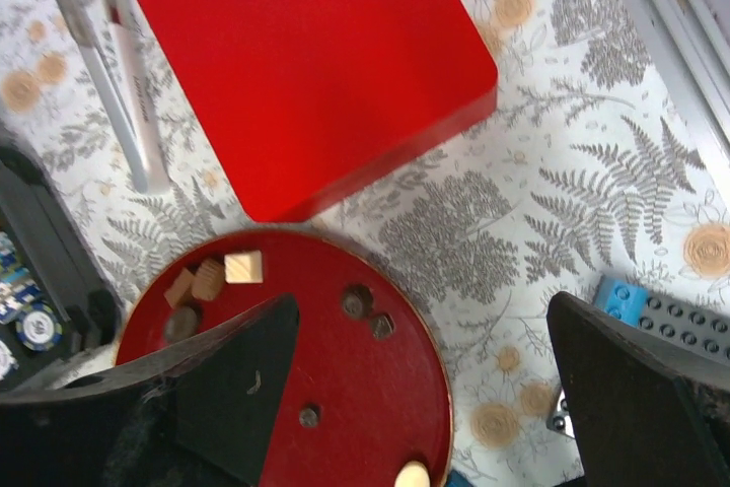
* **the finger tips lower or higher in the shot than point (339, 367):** higher
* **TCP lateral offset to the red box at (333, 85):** left: 6.0 cm
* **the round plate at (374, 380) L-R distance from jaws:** left: 4.2 cm
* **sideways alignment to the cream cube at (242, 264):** left: 15.2 cm
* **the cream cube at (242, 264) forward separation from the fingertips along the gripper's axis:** 14.3 cm
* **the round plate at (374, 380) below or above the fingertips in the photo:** below
